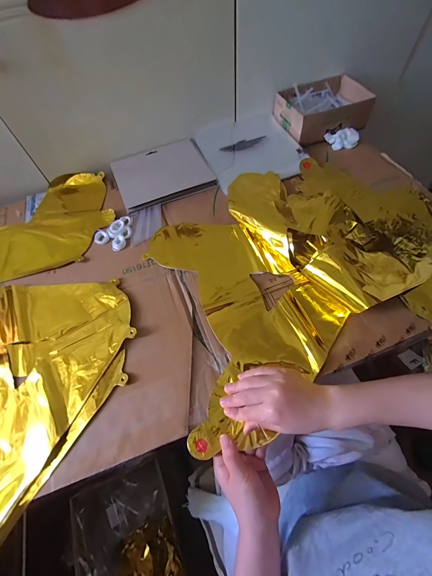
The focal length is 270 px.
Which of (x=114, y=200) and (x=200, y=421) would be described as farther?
(x=114, y=200)

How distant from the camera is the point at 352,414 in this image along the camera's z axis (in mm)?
324

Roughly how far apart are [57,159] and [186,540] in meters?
1.036

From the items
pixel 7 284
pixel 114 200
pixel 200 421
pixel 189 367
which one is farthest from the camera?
pixel 114 200

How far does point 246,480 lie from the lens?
1.015 ft

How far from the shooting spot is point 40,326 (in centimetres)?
43.3

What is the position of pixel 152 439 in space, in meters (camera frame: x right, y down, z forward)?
(-0.083, 0.196, 0.347)

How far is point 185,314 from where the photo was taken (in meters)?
0.432

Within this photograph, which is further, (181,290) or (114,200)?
(114,200)

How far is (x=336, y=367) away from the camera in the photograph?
38.7 centimetres

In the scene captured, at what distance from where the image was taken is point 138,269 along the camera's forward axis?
481mm

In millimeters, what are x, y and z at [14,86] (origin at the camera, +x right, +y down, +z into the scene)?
(-399, -399, 529)

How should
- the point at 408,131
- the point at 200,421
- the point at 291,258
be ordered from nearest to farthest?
1. the point at 200,421
2. the point at 291,258
3. the point at 408,131

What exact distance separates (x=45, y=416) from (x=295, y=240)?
0.472 m

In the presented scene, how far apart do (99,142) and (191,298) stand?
480 mm

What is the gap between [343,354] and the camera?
1.294 ft

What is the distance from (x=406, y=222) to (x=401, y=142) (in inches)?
40.59

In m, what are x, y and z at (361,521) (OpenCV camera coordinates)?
(0.158, 0.253, 0.290)

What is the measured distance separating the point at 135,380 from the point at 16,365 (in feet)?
0.614

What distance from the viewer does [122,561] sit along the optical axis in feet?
1.995

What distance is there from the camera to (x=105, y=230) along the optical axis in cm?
52.3

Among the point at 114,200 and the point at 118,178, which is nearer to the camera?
the point at 114,200

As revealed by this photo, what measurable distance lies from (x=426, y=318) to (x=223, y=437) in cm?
35.3
